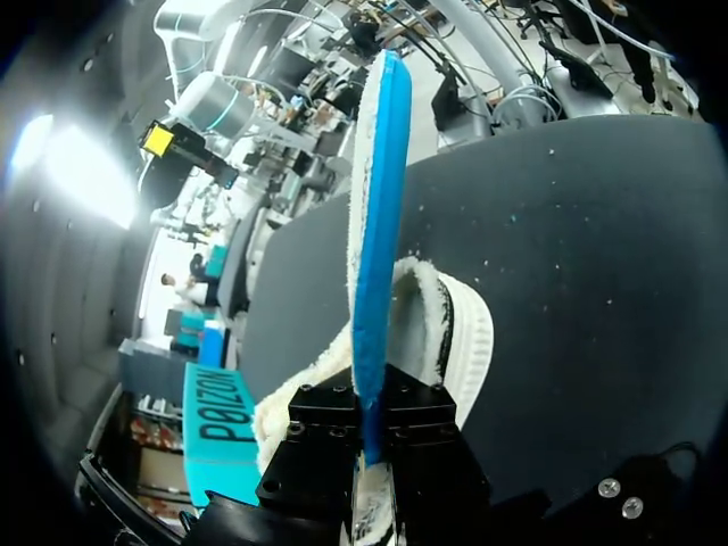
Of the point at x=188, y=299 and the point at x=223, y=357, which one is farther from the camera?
The point at x=188, y=299
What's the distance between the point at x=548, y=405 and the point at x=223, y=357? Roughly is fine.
Approx. 147 cm
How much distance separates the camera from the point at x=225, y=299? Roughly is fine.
Approx. 126 cm
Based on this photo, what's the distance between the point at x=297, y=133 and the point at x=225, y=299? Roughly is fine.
Approx. 151 cm
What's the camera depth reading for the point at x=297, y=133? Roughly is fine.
Approx. 177 cm
